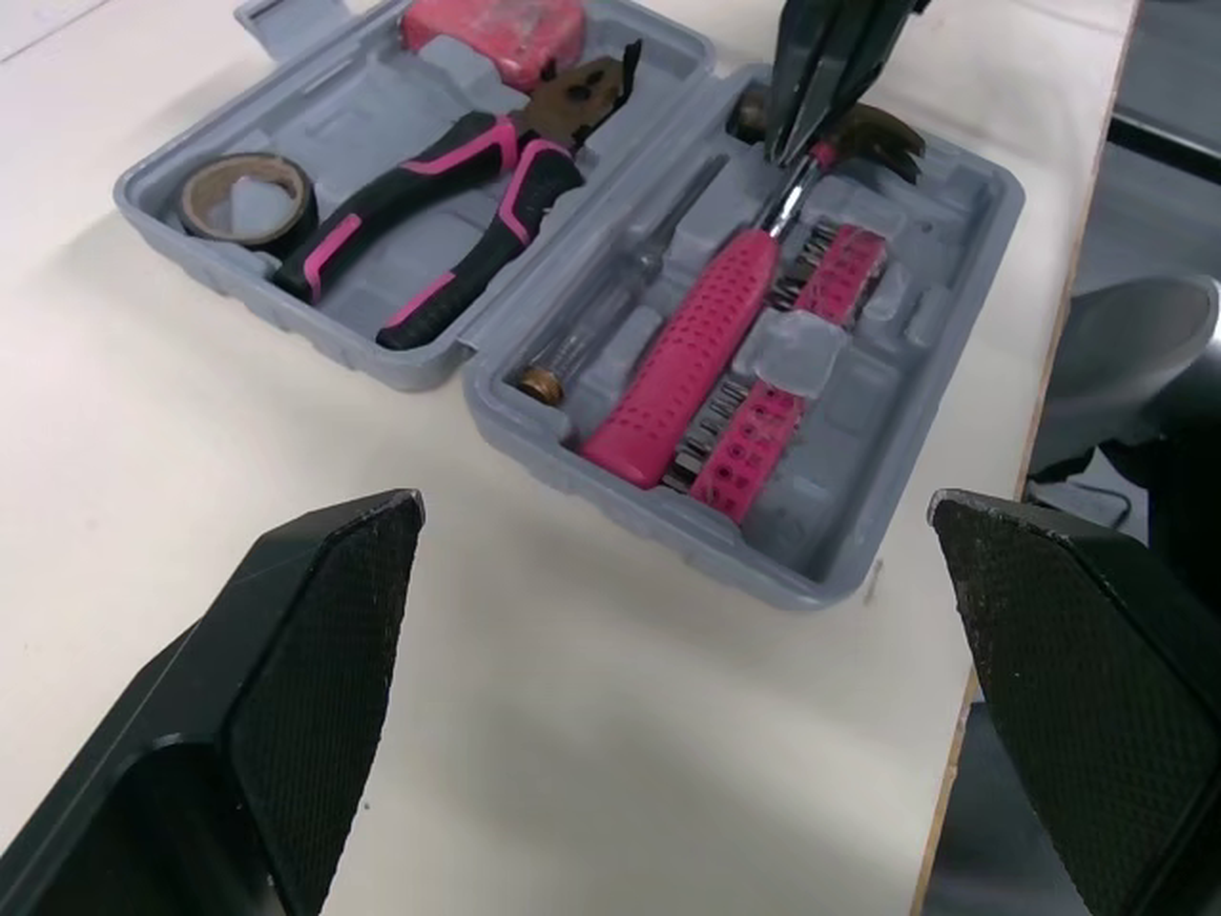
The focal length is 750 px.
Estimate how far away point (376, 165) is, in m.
0.250
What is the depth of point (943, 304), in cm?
24.9
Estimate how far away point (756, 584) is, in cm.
18.8
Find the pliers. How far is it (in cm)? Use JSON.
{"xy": [531, 142], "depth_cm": 25.5}
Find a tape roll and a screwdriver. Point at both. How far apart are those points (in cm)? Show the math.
Tape roll: pixel (210, 186), depth: about 23.8 cm
Screwdriver: pixel (586, 333), depth: about 22.7 cm
Difference across the image: about 13.2 cm
Depth difference = 23.8 - 22.7 = 1.1 cm
Distance = sqrt(difference across the image^2 + depth difference^2) = sqrt(13.2^2 + 1.1^2) = 13.2 cm
